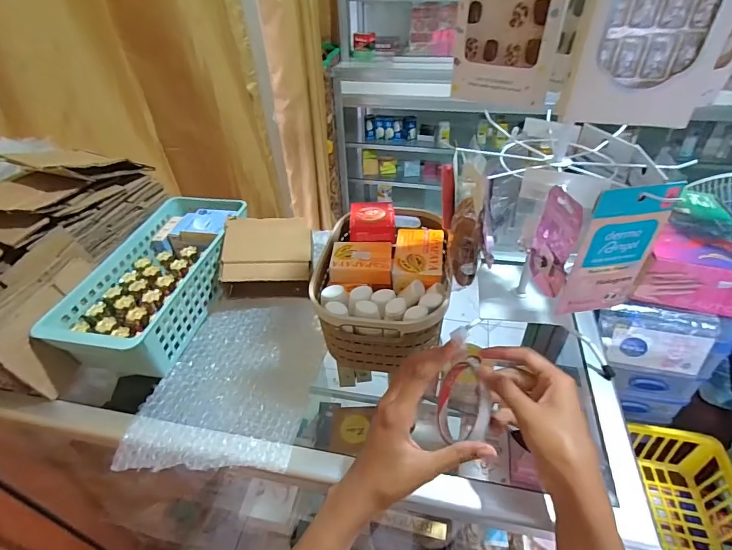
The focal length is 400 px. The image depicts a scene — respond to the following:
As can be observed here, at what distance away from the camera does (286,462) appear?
1.327 feet

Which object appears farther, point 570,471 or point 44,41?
point 44,41

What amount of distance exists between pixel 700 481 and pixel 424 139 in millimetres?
1549

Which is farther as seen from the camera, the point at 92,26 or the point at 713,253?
the point at 92,26

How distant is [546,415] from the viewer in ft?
1.073

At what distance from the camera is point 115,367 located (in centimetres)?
73.5

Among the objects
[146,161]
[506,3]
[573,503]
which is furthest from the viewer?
[146,161]

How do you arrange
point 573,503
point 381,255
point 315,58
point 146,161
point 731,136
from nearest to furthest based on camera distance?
point 573,503
point 381,255
point 146,161
point 315,58
point 731,136

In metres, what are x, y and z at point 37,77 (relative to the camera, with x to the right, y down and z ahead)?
(-0.554, -0.334, 0.672)

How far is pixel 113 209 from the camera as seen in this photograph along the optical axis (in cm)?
60.1

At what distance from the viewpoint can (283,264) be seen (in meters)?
0.549

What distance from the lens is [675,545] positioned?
0.536 metres

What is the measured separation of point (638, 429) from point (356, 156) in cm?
181.6

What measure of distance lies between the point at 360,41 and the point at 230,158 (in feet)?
3.534

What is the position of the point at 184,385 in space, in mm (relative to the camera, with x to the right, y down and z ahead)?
(-217, 132, 478)

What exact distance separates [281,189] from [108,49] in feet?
1.785

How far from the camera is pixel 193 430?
43.2cm

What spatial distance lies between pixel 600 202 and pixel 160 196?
650 millimetres

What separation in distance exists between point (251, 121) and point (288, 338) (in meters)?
0.666

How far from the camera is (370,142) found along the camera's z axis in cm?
185.4

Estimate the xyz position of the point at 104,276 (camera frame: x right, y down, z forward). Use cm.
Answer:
(-34.4, 0.2, 52.6)

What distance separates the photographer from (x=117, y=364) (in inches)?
28.97

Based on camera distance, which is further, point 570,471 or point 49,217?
point 49,217
